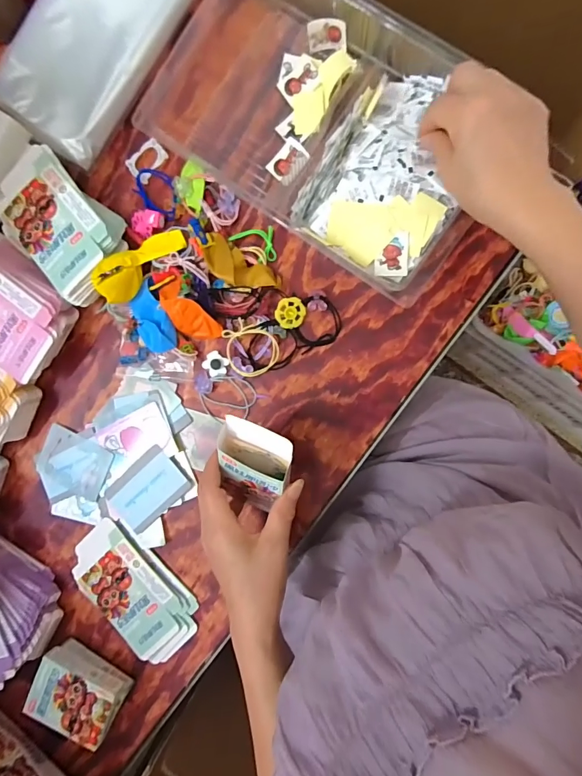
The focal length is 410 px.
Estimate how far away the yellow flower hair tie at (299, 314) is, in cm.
43.4
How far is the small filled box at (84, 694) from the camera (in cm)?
46.3
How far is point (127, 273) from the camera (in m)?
0.424
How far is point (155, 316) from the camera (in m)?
0.439
